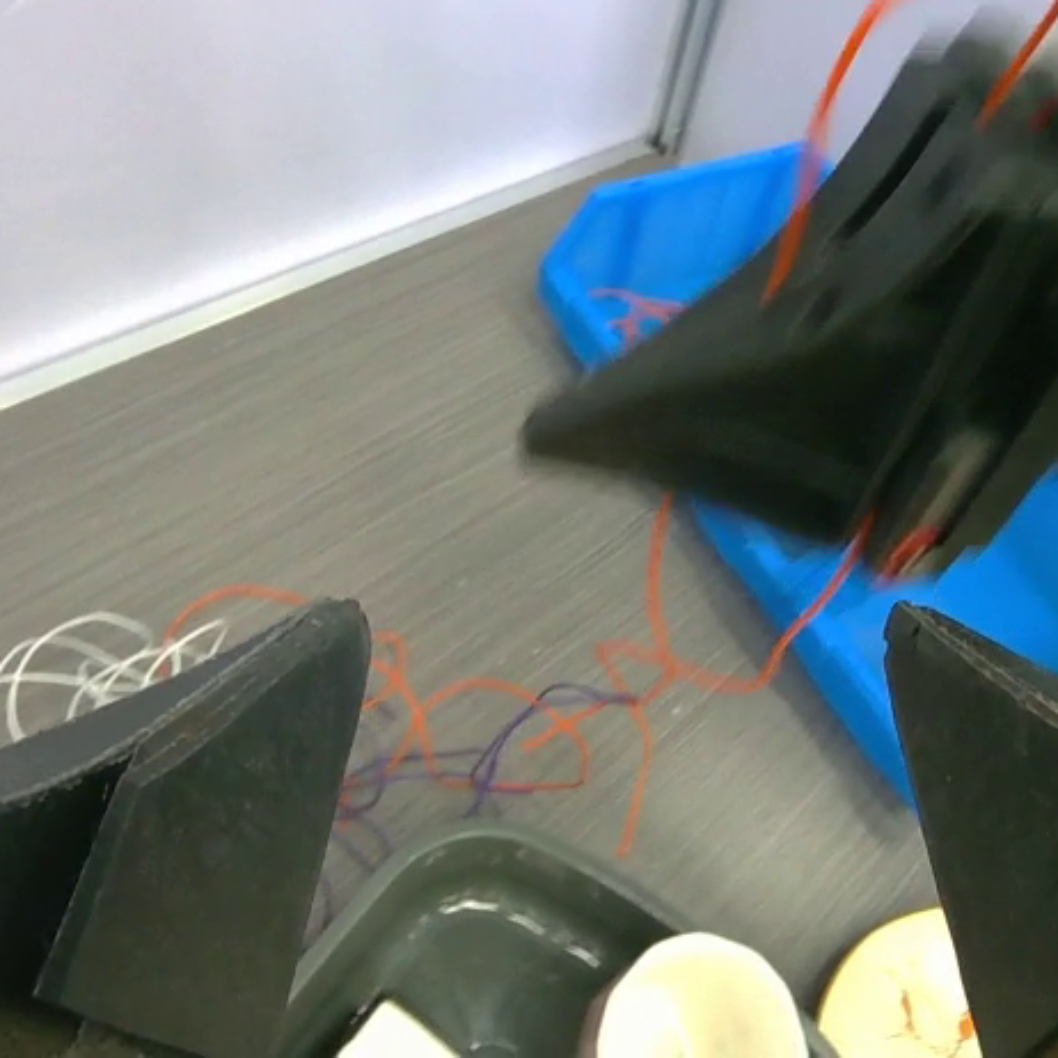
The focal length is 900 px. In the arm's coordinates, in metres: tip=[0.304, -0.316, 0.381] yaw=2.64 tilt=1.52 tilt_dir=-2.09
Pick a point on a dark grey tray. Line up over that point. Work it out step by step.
Dark grey tray: pixel (488, 926)
Where the gripper would land: (489, 989)
Gap right in the image ~ -0.003 m
Gap up in the image ~ 0.029 m
Image right, in the arm's axes = (cos(yaw), sin(yaw)) = (cos(2.64), sin(2.64)) = (-0.877, 0.481)
Image up, in the arm's axes = (-sin(yaw), cos(yaw)) = (-0.481, -0.877)
Move = gap right * image right + gap up * image up = -0.003 * (-0.877, 0.481) + 0.029 * (-0.481, -0.877) = (-0.011, -0.027) m
Target = tip + move = (0.304, -0.316) + (-0.011, -0.027) = (0.293, -0.343) m
Length of the move = sqrt((-0.011)**2 + (-0.027)**2) = 0.029 m
Lined up before moving (within 0.02 m)? 0.029 >= 0.02, so no
